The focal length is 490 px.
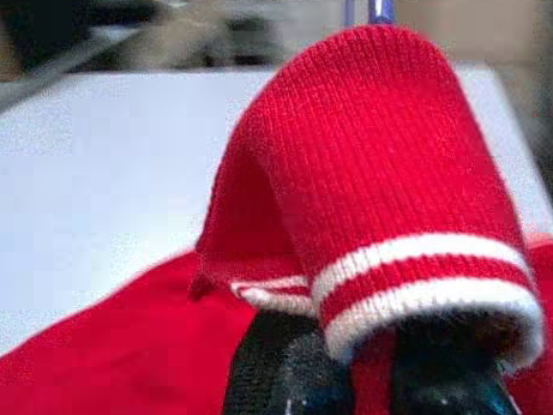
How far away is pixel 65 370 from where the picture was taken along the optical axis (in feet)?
0.961

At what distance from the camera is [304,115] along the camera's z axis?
6.7 centimetres

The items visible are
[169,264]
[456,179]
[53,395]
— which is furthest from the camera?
[169,264]

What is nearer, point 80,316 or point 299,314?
point 299,314

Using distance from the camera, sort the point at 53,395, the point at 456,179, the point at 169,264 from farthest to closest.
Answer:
the point at 169,264
the point at 53,395
the point at 456,179

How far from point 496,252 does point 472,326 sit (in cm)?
1.1

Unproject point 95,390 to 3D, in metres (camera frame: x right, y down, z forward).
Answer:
(-0.102, 0.104, 0.274)

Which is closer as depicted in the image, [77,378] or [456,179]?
[456,179]

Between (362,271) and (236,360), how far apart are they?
25 millimetres

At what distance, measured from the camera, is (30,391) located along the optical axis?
0.929 feet

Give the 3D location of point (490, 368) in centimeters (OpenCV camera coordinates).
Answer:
(2.7, 2.1, 5.9)

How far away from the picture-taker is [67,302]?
1.195ft

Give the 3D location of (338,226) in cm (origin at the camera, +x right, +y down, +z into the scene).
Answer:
(0.8, 0.2, 6.0)

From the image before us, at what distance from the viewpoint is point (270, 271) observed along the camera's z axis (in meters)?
0.077

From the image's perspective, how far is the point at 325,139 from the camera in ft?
0.209

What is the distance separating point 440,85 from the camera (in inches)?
2.66

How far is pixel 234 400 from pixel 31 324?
339 millimetres

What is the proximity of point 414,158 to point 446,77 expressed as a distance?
1.8cm

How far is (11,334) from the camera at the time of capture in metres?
0.344

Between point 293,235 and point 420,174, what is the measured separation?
0.75 inches

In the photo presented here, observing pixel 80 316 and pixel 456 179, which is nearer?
pixel 456 179

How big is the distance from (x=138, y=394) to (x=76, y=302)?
124 mm

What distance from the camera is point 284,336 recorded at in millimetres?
67
